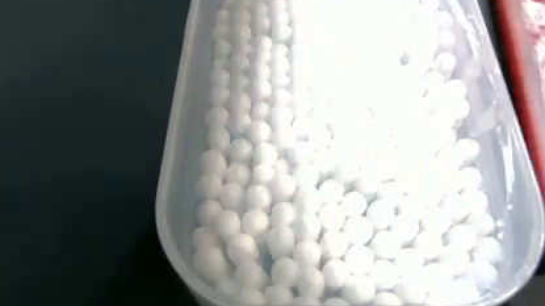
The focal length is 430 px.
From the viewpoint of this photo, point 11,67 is 21.9cm away.
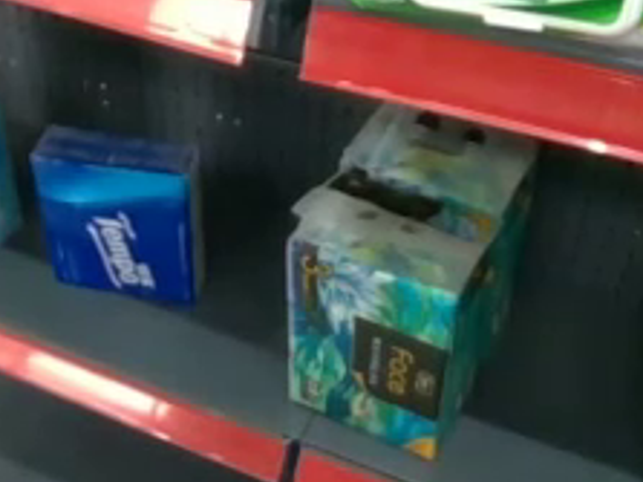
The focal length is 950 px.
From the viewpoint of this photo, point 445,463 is 78.3cm away.
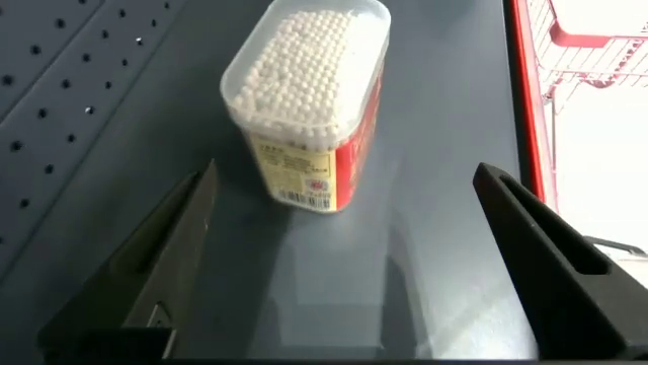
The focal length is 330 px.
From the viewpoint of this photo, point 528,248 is 9.9cm away.
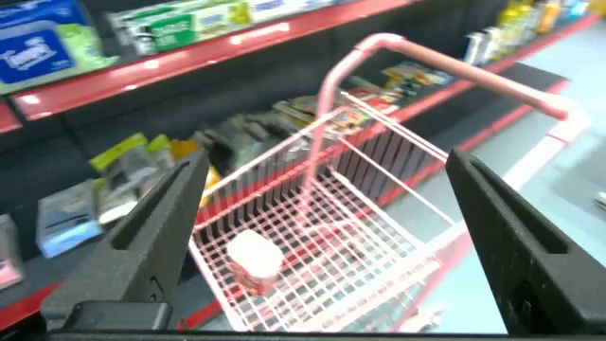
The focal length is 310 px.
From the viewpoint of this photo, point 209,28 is 59.8cm away.
